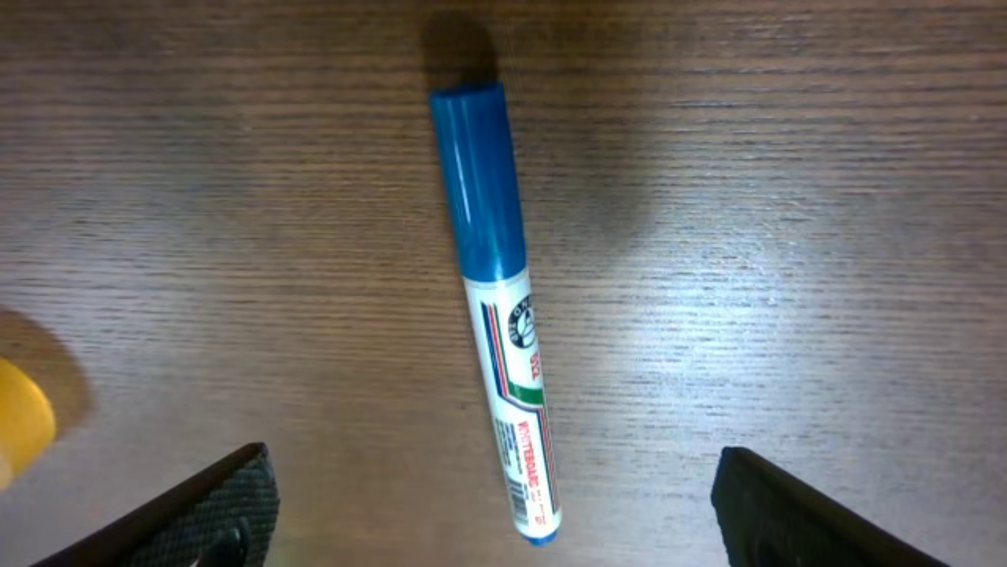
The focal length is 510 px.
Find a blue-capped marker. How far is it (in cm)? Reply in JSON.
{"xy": [466, 107], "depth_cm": 9.1}
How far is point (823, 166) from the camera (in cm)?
10.6
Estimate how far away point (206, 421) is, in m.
0.164
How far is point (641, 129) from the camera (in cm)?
10.5
